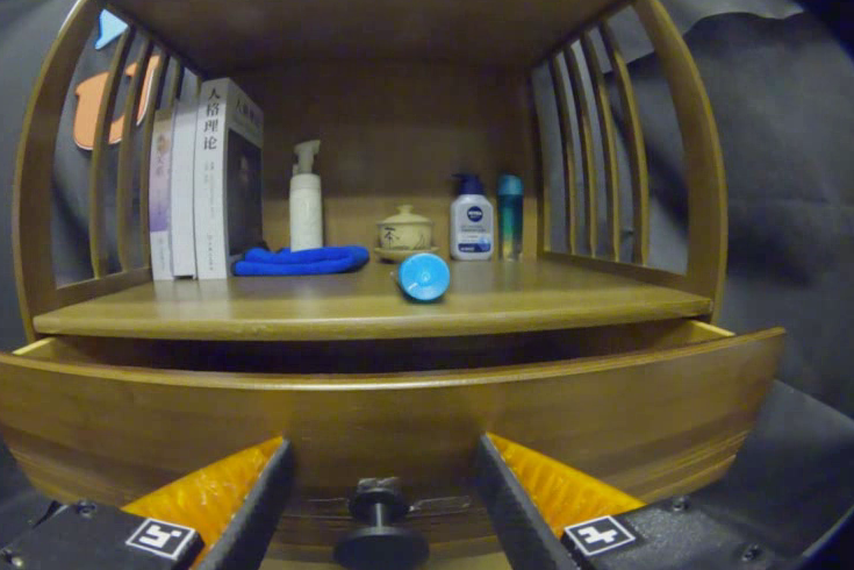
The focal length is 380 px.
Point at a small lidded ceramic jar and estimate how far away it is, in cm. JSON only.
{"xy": [404, 230], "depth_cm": 46.1}
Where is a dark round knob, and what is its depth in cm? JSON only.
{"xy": [380, 538], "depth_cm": 10.0}
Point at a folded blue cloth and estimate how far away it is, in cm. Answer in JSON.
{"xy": [301, 261], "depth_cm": 40.5}
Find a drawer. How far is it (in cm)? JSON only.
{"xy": [120, 419], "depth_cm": 13.5}
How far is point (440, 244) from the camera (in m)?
0.543
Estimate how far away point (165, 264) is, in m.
0.378
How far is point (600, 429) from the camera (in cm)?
14.6
